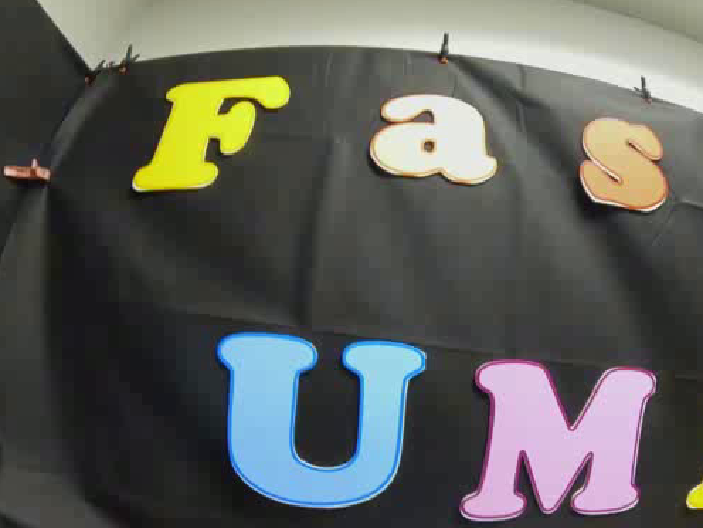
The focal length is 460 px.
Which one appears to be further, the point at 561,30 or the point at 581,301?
the point at 561,30

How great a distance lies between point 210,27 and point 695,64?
4.372ft

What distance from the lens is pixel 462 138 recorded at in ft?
2.701

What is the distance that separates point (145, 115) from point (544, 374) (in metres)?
0.977

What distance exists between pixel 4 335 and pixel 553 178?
1.133 meters

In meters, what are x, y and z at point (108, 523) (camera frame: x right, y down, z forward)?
(-0.470, 0.511, 0.622)

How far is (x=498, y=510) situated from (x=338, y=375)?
377 millimetres

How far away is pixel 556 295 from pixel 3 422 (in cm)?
108.1

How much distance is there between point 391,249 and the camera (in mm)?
749

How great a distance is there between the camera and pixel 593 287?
71.6cm

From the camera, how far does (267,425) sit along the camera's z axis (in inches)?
26.33

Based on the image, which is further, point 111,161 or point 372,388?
point 111,161

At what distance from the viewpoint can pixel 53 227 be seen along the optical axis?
2.608ft

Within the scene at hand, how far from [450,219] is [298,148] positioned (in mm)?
312

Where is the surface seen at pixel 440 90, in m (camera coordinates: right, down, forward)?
(0.171, -0.413, 0.862)

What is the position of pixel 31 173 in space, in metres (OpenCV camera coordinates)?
(-0.696, -0.265, 0.804)

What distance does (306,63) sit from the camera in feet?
2.945

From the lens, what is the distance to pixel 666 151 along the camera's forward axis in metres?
0.797

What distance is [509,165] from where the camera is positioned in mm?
798

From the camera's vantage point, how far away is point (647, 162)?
78.6 centimetres

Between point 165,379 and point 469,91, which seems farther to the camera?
point 469,91
